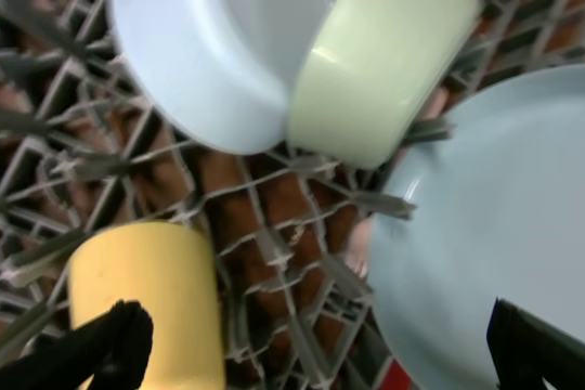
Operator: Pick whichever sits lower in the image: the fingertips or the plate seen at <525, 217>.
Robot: The fingertips.
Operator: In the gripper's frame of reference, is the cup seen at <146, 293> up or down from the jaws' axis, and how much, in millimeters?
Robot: 38mm down.
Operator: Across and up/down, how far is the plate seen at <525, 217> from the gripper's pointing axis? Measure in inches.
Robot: 4.6in to the right, 1.0in down.
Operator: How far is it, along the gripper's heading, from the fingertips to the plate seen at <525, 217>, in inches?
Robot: About 4.0in.
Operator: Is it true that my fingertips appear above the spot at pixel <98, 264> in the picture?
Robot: No.
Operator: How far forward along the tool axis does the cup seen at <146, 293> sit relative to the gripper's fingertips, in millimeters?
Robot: About 53mm.
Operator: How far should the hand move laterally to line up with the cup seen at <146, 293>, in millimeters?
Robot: 79mm to the left.
